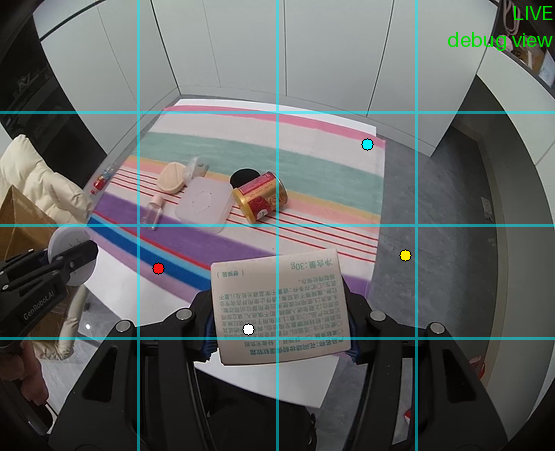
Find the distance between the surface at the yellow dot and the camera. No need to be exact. It's about 747 mm away.
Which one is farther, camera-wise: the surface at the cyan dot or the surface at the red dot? The surface at the cyan dot is farther.
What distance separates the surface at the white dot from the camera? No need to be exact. I'd estimate 69 mm.
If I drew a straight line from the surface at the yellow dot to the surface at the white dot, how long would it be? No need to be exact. 866 mm or so.
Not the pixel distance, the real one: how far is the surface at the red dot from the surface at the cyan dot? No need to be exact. Best guess: 450 mm.
